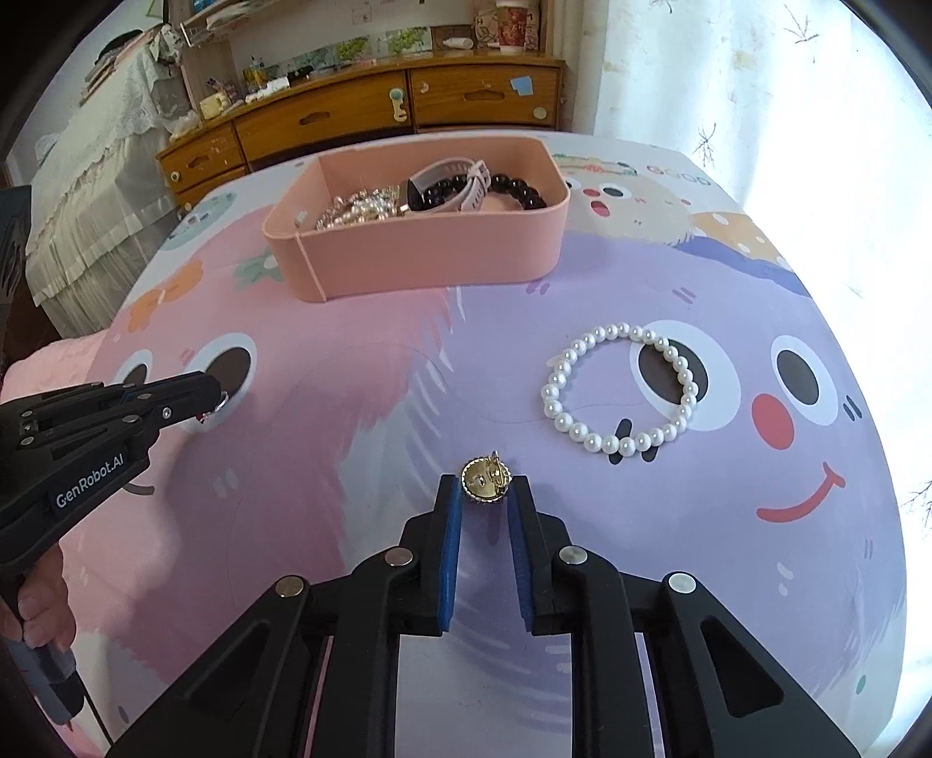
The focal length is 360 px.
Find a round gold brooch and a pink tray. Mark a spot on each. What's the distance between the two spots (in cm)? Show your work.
Round gold brooch: pixel (485, 480), depth ≈ 13.1 cm
Pink tray: pixel (437, 257), depth ≈ 17.4 cm
Difference across the image ≈ 10.7 cm
Depth difference = 17.4 - 13.1 = 4.3 cm
Straight-line distance = √(difference across the image² + depth difference²) = √(10.7² + 4.3²) = 11.5 cm
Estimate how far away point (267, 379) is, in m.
0.166
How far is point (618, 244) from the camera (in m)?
0.215
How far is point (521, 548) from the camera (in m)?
0.091
